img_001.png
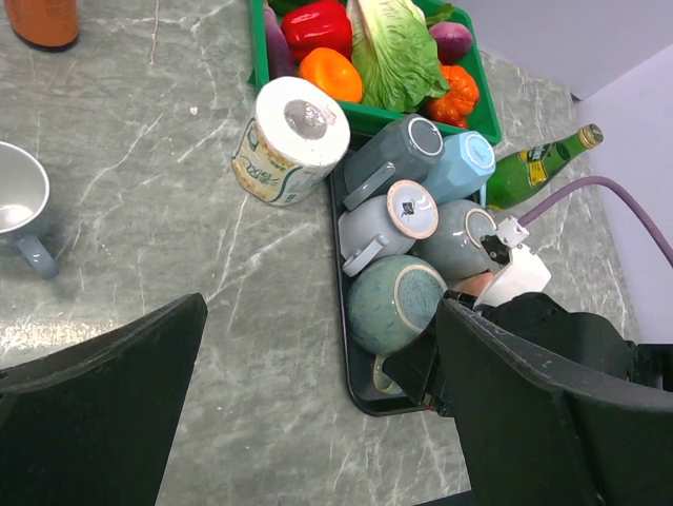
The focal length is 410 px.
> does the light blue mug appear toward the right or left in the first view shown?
Left.
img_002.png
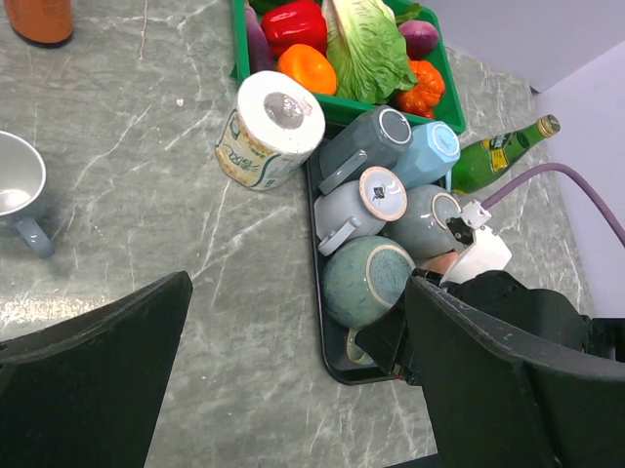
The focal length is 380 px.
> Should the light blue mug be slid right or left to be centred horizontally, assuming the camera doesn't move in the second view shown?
Right.
